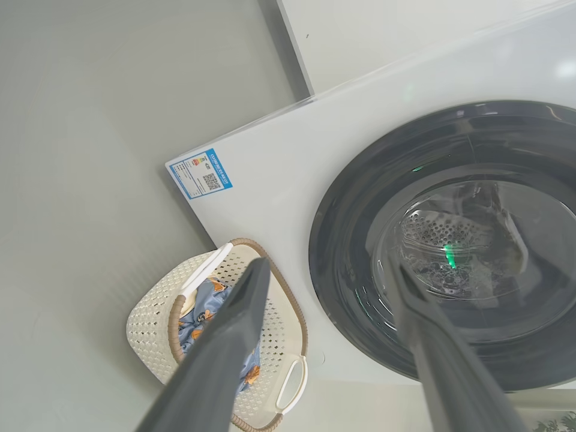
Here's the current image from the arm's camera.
Input: Which has more distance from the camera: the spot at <135, 108> or the spot at <513, 333>? Answer in JSON.
Output: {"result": "spot at <135, 108>"}
Input: Which has more distance from the camera: the spot at <370, 324> or the spot at <233, 113>? Answer in JSON.
Output: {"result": "spot at <233, 113>"}
Input: Estimate how far from the lens the spot at <123, 30> is. (in centimetres) Answer in JSON.
Output: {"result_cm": 55}
